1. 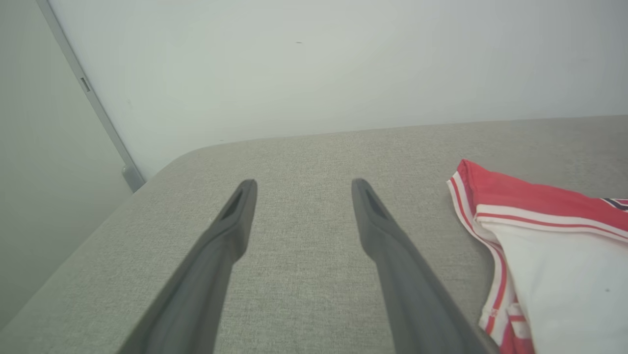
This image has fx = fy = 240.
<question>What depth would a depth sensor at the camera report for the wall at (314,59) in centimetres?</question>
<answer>around 57.4 centimetres</answer>
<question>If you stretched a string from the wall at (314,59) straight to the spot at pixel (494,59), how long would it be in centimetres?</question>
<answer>around 41.5 centimetres</answer>
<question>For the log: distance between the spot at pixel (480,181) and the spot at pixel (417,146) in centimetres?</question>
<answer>around 15.4 centimetres</answer>
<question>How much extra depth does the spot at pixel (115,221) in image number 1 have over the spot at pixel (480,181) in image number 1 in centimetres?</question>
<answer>around 11.1 centimetres</answer>
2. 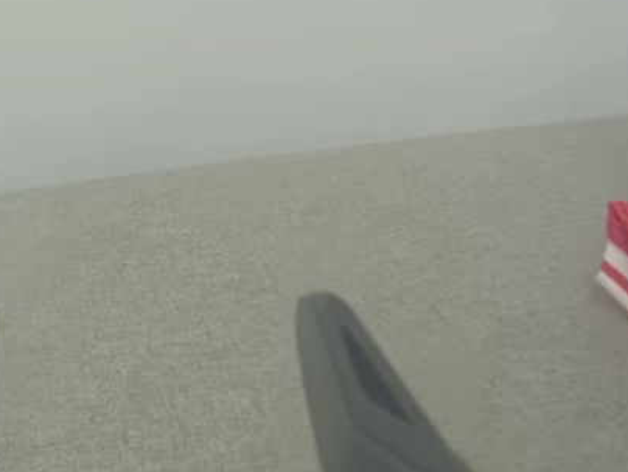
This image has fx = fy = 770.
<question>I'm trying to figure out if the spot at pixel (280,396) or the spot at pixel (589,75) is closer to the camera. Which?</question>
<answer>the spot at pixel (280,396)</answer>
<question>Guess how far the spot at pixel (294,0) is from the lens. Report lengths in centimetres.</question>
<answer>around 59.4 centimetres</answer>
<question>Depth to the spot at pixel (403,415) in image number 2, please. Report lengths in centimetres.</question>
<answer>around 8.6 centimetres</answer>
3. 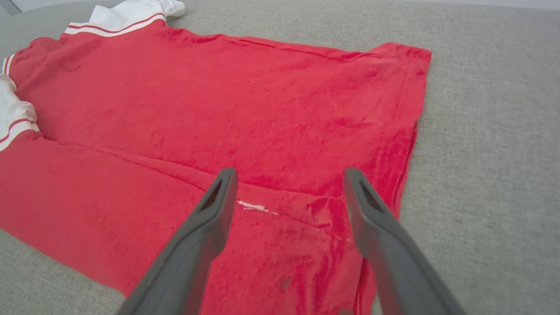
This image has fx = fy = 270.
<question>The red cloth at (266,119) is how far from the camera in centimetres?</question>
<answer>around 20.6 centimetres</answer>
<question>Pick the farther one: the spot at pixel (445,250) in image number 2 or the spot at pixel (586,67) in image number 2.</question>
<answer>the spot at pixel (586,67) in image number 2</answer>
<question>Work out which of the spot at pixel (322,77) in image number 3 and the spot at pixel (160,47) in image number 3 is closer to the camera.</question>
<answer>the spot at pixel (322,77) in image number 3</answer>
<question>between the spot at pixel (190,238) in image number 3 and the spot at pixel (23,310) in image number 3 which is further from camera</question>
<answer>the spot at pixel (23,310) in image number 3</answer>
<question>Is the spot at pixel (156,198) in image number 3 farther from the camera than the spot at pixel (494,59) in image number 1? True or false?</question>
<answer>false</answer>
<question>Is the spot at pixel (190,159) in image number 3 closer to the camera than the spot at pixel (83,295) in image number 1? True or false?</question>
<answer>true</answer>
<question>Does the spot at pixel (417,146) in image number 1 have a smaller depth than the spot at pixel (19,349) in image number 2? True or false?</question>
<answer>false</answer>
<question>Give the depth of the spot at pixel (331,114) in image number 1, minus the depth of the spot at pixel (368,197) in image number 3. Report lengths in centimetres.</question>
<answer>55.2 centimetres</answer>
